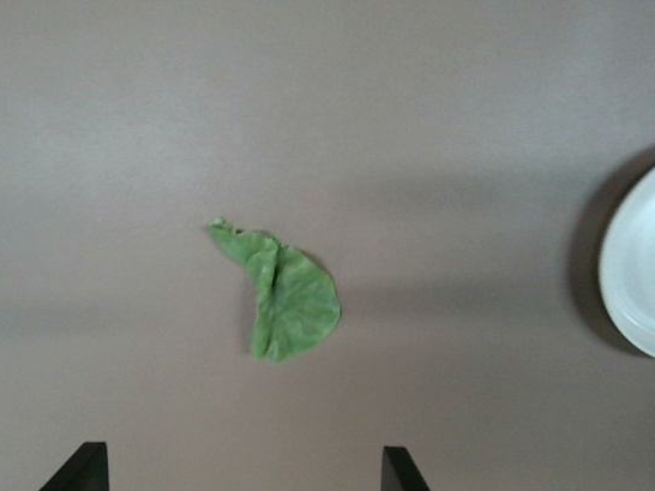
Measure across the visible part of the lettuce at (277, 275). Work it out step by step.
Real size: about 12.0 cm
Edge pixels: (261, 230), (304, 350)
Size in pixels = sqrt((304 - 261)^2 + (350 - 230)^2) = 127 px
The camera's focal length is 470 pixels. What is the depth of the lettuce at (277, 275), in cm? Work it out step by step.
Distance from the camera = focal length * real size / size in pixels = 470 * 12.0 / 127 = 44.4 cm
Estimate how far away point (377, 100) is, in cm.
38.6
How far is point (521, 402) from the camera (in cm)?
44.6
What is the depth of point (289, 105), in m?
0.390
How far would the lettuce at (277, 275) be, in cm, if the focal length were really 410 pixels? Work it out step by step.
Distance from the camera = focal length * real size / size in pixels = 410 * 12.0 / 127 = 38.7 cm
